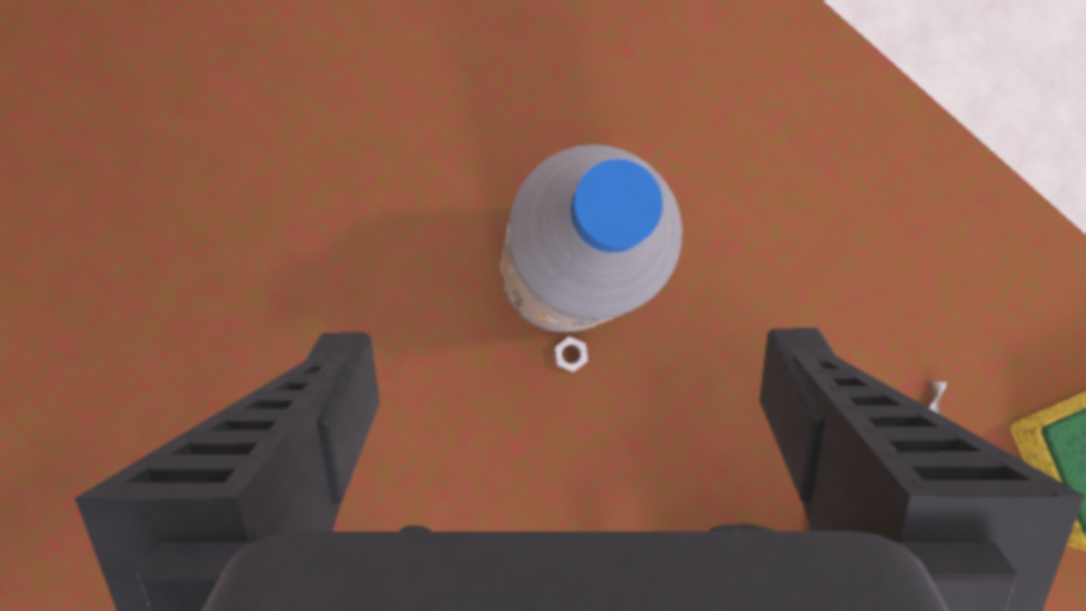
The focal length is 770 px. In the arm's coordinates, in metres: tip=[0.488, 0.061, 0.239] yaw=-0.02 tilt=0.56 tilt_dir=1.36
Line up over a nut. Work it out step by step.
Nut: pixel (581, 353)
Going straight down, the gripper lands at: (509, 371)
Error right in the image ~ 0.038 m
Error up in the image ~ 0.009 m
Image right, in the arm's axes = (cos(yaw), sin(yaw)) = (cos(-0.02), sin(-0.02)) = (1.000, -0.020)
Image up, in the arm's axes = (-sin(yaw), cos(yaw)) = (0.020, 1.000)
Move = error right * image right + error up * image up = 0.038 * (1.000, -0.020) + 0.009 * (0.020, 1.000) = (0.038, 0.008) m
Goal = tip + move = (0.488, 0.061) + (0.038, 0.008) = (0.526, 0.069) m
Length of the move = sqrt(0.038**2 + 0.008**2) = 0.039 m
Lined up before the move (within 0.02 m)? 0.039 >= 0.02, so no
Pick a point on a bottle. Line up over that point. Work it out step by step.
Bottle: pixel (591, 245)
Going straight down, the gripper lands at: (509, 371)
Error right in the image ~ 0.022 m
Error up in the image ~ 0.043 m
Image right, in the arm's axes = (cos(yaw), sin(yaw)) = (cos(-0.02), sin(-0.02)) = (1.000, -0.020)
Image up, in the arm's axes = (-sin(yaw), cos(yaw)) = (0.020, 1.000)
Move = error right * image right + error up * image up = 0.022 * (1.000, -0.020) + 0.043 * (0.020, 1.000) = (0.023, 0.043) m
Goal = tip + move = (0.488, 0.061) + (0.023, 0.043) = (0.511, 0.104) m
Length of the move = sqrt(0.023**2 + 0.043**2) = 0.049 m
Lined up before the move (within 0.02 m)? 0.049 >= 0.02, so no
